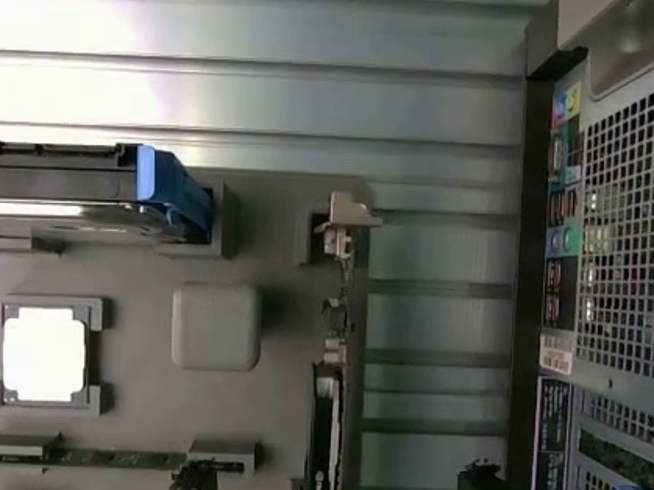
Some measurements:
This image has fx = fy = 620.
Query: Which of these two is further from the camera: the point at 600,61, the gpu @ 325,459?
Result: The point at 600,61.
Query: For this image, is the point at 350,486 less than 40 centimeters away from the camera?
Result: Yes.
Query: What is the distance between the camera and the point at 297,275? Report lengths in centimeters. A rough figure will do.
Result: About 34 centimeters.
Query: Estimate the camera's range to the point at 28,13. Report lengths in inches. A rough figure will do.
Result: About 14 inches.
